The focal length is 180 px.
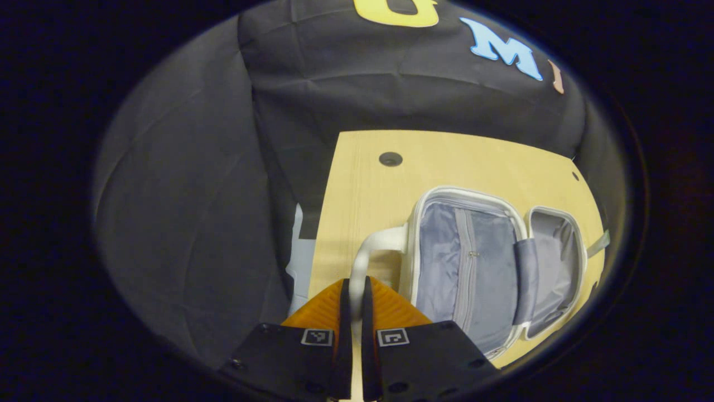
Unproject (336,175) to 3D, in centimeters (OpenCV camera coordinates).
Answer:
(-5.4, -9.5, 47.6)

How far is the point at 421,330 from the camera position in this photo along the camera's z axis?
63 mm

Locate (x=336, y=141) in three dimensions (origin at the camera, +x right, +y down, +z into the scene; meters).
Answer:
(-0.102, -0.364, 0.827)

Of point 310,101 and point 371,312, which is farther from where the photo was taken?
point 310,101

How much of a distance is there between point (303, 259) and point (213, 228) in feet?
2.616

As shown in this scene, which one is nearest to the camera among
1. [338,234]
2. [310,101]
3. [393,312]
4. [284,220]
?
[393,312]

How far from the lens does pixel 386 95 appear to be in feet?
2.008

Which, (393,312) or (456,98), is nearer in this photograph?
(393,312)

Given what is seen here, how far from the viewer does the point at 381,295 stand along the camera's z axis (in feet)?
0.378

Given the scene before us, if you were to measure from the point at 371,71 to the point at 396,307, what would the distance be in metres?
0.817

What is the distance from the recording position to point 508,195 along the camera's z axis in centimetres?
39.0

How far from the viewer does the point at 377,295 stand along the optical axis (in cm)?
11.6

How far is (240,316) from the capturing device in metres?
0.475

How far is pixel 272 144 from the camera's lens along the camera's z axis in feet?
2.717

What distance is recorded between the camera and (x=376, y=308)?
0.319 feet

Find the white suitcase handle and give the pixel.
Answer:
(372,248)

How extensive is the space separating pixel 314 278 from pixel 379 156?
1.348 ft

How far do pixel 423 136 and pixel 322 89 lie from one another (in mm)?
486
